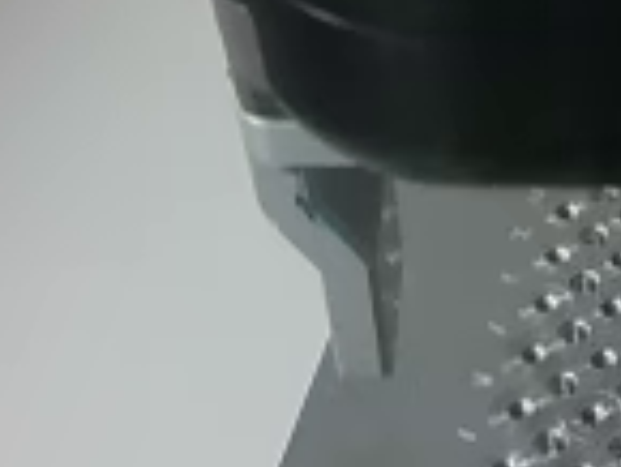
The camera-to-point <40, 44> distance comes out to 1.93 m.
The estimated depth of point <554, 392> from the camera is 0.35 m.
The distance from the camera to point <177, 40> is 1.87 m.
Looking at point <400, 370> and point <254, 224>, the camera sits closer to point <400, 370>.
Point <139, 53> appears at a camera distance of 1.86 m.
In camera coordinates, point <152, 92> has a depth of 1.80 m.
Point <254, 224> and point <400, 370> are 1.21 m apart.
